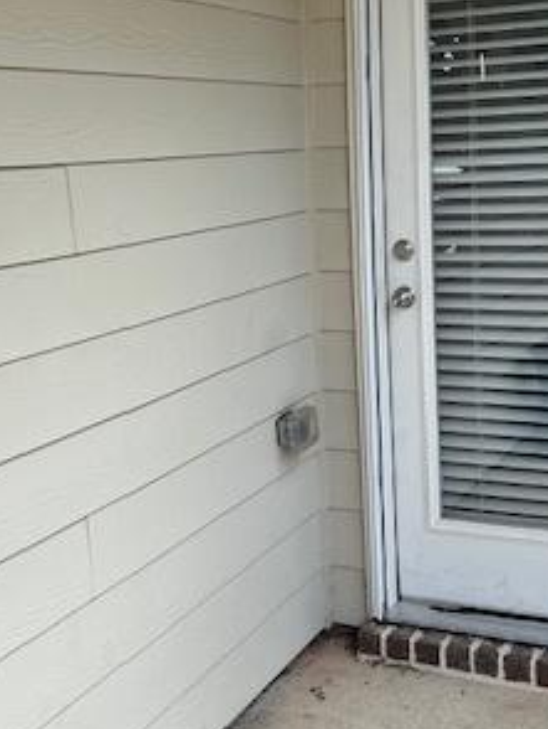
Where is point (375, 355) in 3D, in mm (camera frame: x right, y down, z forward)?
(275, -27, 3119)

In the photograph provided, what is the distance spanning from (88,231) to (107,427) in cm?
39

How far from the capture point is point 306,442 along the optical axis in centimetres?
309

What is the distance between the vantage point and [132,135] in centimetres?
224

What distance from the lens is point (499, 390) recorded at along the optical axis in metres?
3.10

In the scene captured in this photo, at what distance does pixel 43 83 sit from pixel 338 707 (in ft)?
5.70

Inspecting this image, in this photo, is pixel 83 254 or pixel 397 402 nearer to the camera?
pixel 83 254

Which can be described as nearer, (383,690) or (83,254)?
(83,254)

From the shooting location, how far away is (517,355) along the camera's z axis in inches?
120

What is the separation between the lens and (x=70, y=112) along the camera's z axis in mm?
2053

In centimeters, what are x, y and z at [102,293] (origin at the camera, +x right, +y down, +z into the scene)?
(-33, -14, 219)

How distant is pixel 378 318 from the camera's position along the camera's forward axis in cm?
311

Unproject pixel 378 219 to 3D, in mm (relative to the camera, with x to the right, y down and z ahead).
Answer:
(279, -392, 3053)

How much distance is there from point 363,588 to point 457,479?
41cm

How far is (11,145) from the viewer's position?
6.24 feet

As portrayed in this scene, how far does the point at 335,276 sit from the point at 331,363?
0.24 m

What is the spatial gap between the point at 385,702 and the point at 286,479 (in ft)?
1.97

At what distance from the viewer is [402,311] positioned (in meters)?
3.11

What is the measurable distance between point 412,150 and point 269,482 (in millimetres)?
950

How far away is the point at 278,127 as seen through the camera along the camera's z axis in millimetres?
2874
